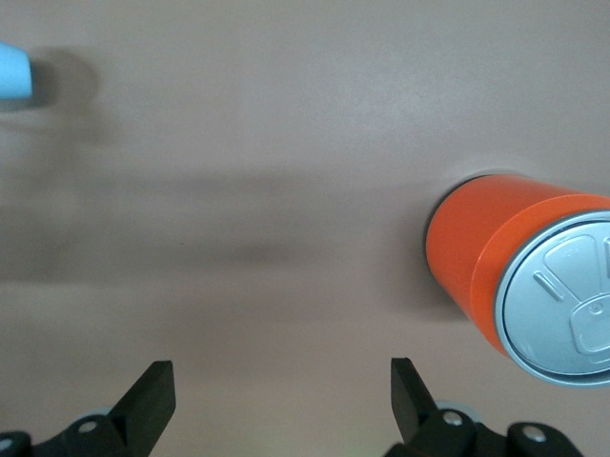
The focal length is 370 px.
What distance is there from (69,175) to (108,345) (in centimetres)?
27.1

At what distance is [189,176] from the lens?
0.51m

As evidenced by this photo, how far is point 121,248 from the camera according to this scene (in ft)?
1.78

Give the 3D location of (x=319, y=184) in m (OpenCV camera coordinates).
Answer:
(0.017, -0.062, 0.503)

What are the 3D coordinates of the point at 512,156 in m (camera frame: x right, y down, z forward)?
(0.269, -0.096, 0.480)

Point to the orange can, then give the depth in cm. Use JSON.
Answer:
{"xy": [515, 276], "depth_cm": 31.5}

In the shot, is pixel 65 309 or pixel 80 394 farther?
pixel 80 394

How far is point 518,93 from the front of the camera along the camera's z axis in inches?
18.14

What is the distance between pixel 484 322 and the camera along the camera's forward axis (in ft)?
1.14

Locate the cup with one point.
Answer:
[11, 71]

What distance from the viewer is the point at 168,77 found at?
478 millimetres

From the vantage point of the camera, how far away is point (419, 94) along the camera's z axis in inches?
18.40

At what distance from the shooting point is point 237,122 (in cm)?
48.8

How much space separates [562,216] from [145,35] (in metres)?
0.51

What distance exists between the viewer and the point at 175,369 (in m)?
0.59

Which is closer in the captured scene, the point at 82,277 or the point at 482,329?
the point at 482,329

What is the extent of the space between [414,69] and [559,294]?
0.31 metres

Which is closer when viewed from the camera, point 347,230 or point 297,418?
point 347,230

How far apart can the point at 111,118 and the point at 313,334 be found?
1.374ft
